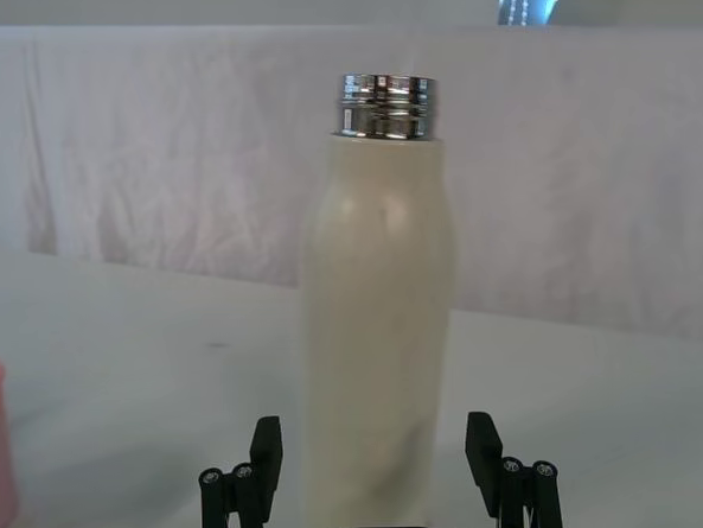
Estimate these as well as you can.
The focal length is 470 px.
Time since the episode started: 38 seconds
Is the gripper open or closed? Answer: It's open.
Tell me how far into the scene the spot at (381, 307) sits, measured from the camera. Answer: 172 mm
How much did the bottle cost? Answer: Can't tell from the photo.
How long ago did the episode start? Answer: The episode started 38 seconds ago.
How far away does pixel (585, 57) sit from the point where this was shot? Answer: 492 mm
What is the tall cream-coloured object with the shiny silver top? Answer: It is a bottle.
